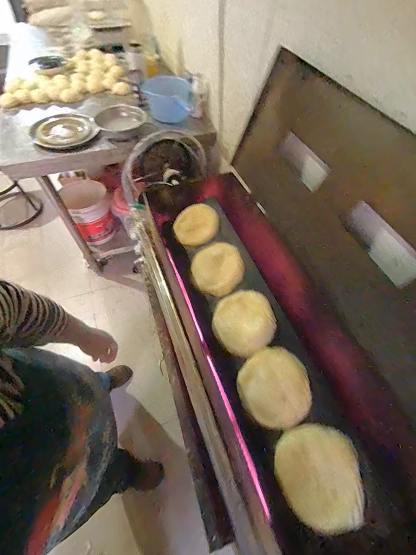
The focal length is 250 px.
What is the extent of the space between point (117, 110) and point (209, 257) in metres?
0.784

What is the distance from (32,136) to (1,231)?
41.80 inches

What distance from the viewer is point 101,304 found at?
146.1 cm

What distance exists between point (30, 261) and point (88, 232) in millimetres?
603

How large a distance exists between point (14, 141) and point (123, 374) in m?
1.051

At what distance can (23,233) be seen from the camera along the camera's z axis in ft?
5.487

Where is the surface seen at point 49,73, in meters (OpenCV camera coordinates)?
(-0.724, -0.929, 1.142)

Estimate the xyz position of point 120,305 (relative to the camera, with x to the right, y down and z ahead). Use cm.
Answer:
(-50.7, 16.2, 145.7)

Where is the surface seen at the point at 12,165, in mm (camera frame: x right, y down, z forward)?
(-656, -375, 844)

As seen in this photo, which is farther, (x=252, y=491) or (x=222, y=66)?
(x=222, y=66)

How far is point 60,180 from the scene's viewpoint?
1.539 m

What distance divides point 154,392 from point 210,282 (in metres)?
0.877

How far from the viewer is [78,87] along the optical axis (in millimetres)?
1131

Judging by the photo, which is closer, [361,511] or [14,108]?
[361,511]

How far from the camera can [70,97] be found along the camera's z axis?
1.124 meters

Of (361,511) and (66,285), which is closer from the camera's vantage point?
(361,511)

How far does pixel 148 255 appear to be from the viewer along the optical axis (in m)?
0.846

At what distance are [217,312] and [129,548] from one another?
1034 millimetres

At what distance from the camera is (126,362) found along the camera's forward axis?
1.309 metres

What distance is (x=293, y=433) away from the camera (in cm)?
45.0

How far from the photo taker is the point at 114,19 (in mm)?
1317

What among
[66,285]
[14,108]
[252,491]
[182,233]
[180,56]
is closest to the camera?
[252,491]

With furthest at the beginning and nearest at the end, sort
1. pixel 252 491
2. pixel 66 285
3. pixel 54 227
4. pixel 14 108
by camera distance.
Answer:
pixel 54 227, pixel 66 285, pixel 14 108, pixel 252 491
